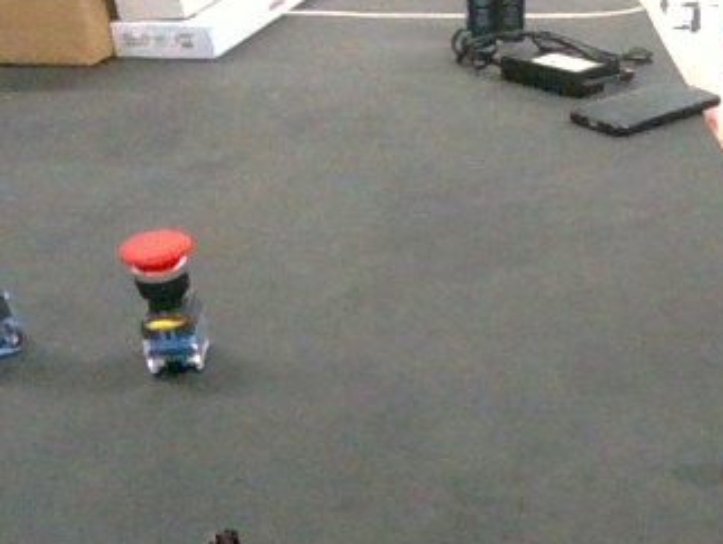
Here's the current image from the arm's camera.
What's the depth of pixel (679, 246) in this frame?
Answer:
68.3cm
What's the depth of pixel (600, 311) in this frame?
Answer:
59.7cm
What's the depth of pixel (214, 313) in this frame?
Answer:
62.4cm
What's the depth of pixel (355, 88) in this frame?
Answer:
113.1cm
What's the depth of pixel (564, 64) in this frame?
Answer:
106.4cm
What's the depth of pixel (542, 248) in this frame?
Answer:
69.2cm
